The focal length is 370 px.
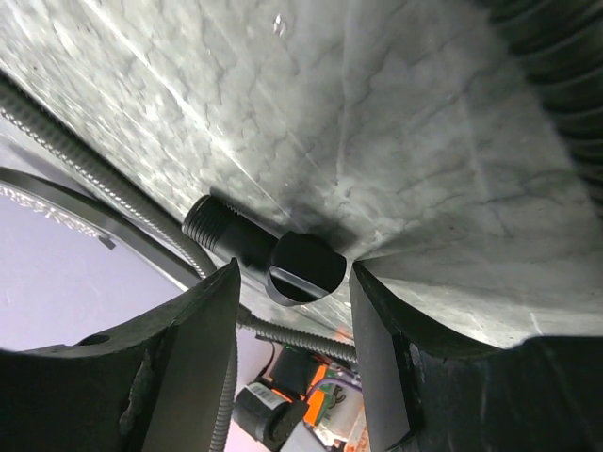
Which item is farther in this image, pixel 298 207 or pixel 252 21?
pixel 298 207

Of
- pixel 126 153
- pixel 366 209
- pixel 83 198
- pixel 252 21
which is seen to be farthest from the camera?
pixel 83 198

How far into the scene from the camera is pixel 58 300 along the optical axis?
0.669 m

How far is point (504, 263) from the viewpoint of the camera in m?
0.092

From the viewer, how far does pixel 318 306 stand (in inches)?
10.45

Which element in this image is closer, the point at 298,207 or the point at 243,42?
the point at 243,42

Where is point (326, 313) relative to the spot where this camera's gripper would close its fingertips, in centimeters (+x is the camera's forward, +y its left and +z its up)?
(12.6, -1.9, -4.8)

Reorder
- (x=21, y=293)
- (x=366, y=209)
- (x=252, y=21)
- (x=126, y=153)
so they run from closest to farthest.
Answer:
1. (x=252, y=21)
2. (x=366, y=209)
3. (x=126, y=153)
4. (x=21, y=293)

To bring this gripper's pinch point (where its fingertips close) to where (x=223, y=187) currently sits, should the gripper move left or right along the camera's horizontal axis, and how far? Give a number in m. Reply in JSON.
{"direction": "left", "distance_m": 0.029}

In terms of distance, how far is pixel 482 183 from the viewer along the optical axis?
0.071 metres

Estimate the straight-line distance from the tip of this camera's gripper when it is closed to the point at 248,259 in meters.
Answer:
0.020

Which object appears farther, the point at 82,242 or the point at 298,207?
the point at 82,242

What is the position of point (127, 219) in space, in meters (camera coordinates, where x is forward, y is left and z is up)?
(0.346, 0.170, 0.004)

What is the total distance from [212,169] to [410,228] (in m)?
0.077

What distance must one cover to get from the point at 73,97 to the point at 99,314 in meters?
0.668

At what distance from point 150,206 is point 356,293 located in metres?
0.161

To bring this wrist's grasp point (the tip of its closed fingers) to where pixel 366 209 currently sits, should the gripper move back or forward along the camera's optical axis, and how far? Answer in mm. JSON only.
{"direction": "back", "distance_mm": 46}

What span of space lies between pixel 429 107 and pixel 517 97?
1.4 centimetres

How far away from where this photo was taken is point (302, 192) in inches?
4.54

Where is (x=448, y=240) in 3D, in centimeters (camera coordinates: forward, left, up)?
(9.6, -3.6, -0.4)

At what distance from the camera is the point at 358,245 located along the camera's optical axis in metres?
0.130

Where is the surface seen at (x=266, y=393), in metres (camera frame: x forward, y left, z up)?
(0.518, 0.060, -0.237)

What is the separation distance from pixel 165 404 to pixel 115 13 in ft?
0.280

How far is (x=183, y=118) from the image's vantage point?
11.2 cm

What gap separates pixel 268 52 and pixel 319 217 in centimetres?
6.4

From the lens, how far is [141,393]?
0.063 metres

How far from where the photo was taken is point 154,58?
9.1 cm
